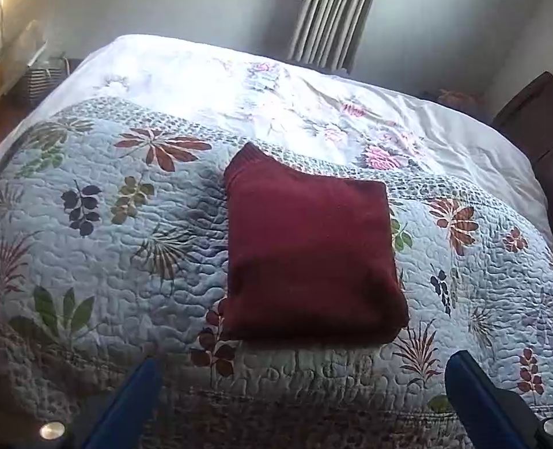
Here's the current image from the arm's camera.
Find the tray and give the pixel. I can't see the tray here.
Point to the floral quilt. (90, 258)
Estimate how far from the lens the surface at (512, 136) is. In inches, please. Somewhere near 56 inches.
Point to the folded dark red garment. (312, 258)
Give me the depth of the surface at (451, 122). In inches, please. Looks like 51 inches.
